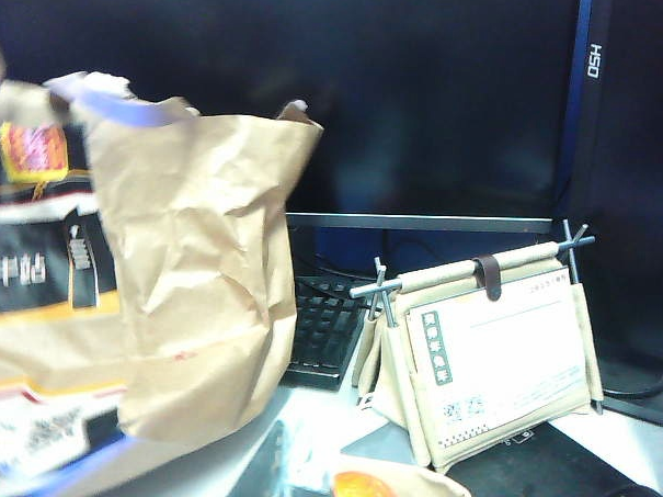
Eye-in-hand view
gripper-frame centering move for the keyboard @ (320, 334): left 15 millimeters, down 291 millimeters
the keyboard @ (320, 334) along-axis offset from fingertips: 336 millimeters
